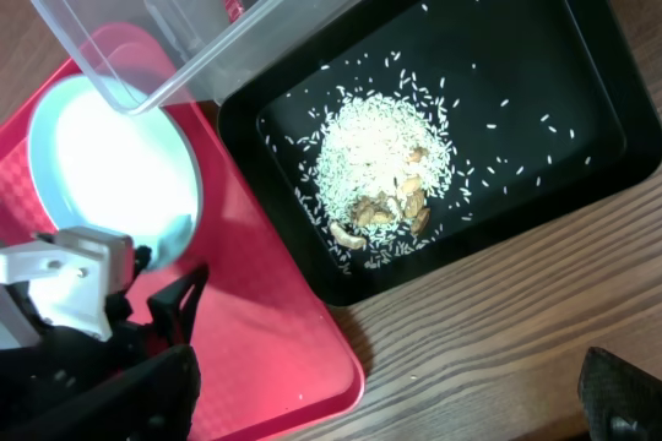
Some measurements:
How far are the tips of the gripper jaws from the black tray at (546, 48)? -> Approx. 0.257 m.
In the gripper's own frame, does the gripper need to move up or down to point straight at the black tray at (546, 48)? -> Up.
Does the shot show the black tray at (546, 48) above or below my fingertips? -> Above.
